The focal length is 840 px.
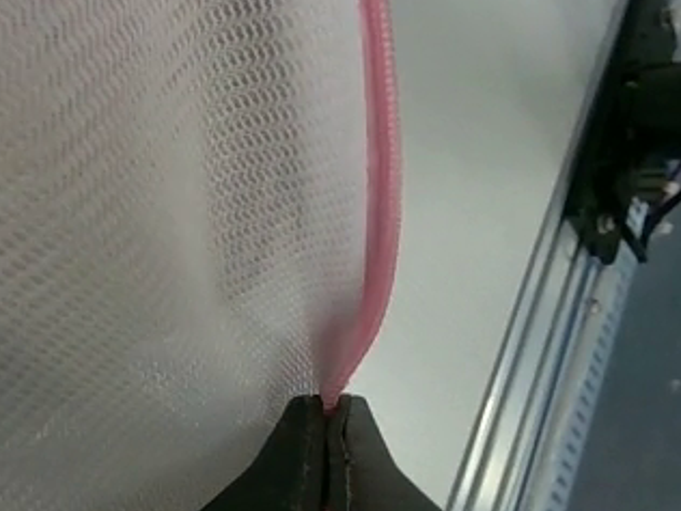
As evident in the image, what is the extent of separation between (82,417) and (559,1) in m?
0.393

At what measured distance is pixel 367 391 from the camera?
36.3cm

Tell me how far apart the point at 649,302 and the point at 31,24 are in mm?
538

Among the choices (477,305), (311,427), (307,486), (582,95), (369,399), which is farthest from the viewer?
(582,95)

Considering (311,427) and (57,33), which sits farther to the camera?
(57,33)

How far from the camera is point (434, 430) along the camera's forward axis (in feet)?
1.338

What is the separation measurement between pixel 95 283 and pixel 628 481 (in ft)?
1.679

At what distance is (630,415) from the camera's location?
60.9 centimetres

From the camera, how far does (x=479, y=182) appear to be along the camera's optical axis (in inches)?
17.00

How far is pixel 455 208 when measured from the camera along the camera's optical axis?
415 mm

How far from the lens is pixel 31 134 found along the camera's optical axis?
200mm

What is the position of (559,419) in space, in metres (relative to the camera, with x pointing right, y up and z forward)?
(0.133, -0.100, 0.510)

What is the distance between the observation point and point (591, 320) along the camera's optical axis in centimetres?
54.0

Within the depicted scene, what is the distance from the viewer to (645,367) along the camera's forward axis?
0.631m

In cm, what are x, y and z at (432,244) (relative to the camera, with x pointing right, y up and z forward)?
(4.3, 0.5, 39.9)

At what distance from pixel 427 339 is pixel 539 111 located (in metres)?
0.164

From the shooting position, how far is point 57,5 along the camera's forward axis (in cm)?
20.1

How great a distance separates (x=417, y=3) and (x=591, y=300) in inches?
9.74

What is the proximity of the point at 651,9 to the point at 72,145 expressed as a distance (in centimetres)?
49.0

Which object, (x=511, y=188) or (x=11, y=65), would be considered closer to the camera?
(x=11, y=65)

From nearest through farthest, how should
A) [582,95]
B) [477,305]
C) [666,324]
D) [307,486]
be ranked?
1. [307,486]
2. [477,305]
3. [582,95]
4. [666,324]

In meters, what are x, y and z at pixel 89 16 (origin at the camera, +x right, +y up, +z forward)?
(-0.060, 0.057, 0.205)
